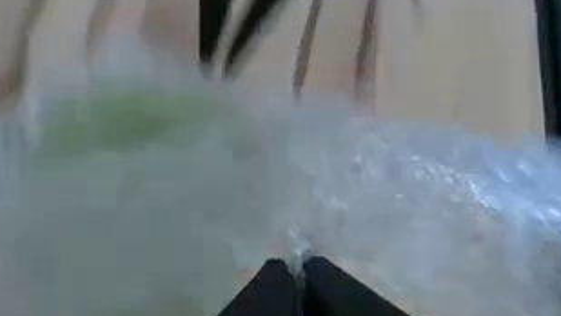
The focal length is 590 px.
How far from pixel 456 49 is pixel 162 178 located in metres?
0.188

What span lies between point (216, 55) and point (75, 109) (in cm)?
10.0

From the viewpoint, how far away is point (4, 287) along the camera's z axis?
245mm

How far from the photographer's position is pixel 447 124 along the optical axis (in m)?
0.325

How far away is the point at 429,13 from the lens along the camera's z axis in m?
0.364

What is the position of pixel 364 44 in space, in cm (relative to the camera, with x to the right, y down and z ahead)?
(4.7, -6.4, 34.4)

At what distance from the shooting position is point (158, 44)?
0.320 meters

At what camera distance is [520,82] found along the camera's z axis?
0.348 m

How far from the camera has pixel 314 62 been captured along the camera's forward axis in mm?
332

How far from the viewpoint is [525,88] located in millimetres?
346

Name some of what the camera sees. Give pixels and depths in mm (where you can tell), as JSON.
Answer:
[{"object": "raised bubble wrap", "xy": [378, 249]}, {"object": "mug", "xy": [115, 124], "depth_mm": 290}]

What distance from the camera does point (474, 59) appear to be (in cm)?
35.1

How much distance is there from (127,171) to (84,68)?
0.213ft

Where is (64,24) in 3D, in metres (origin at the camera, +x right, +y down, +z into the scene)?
(-0.117, -0.072, 0.315)

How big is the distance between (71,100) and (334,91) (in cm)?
13.8
